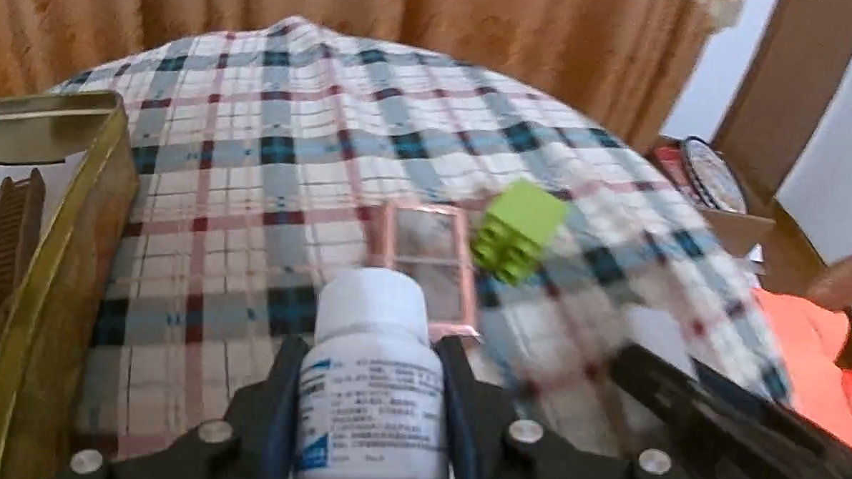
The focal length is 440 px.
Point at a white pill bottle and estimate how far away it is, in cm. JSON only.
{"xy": [370, 394], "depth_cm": 8.8}
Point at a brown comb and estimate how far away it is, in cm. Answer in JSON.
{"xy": [11, 243], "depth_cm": 14.7}
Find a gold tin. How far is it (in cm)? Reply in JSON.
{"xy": [47, 279], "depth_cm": 11.4}
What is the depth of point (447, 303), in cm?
17.0
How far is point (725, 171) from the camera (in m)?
0.85
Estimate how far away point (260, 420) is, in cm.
8.2
